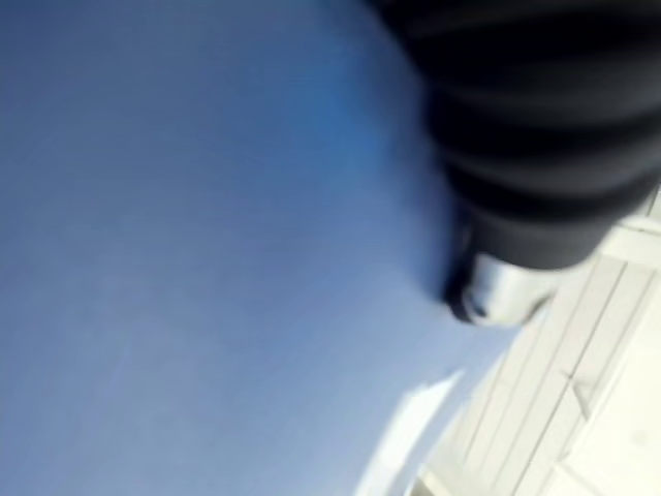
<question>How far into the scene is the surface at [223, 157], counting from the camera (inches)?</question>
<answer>1.7 in.</answer>
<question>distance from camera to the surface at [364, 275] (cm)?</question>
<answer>6.8 cm.</answer>
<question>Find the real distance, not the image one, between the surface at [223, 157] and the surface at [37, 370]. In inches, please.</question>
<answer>1.5 in.</answer>
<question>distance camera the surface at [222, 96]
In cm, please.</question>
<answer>4.0 cm.</answer>
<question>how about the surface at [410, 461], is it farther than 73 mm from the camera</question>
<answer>Yes.</answer>
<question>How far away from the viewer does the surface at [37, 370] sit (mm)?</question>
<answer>42 mm.</answer>
